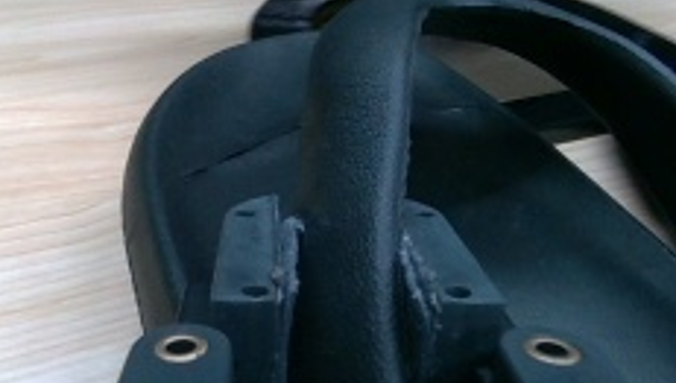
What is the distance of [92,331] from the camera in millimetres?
208

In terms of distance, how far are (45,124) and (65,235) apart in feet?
0.295

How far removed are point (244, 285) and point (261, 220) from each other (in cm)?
2.4

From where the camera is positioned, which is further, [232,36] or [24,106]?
[232,36]

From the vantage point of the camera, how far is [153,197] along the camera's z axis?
7.00 inches

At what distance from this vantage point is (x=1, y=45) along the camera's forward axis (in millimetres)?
372

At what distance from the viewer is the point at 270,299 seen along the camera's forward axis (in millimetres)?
77

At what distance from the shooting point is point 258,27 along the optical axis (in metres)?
0.394

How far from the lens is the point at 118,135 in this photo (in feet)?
1.005

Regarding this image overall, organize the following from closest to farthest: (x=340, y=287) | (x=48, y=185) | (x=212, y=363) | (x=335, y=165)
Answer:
(x=212, y=363)
(x=340, y=287)
(x=335, y=165)
(x=48, y=185)

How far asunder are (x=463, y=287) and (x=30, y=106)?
0.301 m

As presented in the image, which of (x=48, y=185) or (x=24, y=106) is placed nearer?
(x=48, y=185)

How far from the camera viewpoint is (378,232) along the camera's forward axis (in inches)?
3.77

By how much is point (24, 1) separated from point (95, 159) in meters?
0.215

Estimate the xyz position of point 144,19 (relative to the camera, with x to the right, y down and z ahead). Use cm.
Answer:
(-13.2, -11.7, 42.3)

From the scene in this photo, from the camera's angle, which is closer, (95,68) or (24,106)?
(24,106)

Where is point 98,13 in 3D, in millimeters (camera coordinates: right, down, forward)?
(-165, -123, 424)

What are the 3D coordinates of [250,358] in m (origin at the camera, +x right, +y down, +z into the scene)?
(-0.011, 0.021, 0.077)

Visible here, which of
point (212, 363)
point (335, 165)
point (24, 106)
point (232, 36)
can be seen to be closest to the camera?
point (212, 363)

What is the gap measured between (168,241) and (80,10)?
32.2 cm

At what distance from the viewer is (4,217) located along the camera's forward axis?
0.813ft

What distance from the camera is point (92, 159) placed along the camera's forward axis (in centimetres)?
28.7

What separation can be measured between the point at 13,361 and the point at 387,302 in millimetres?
158
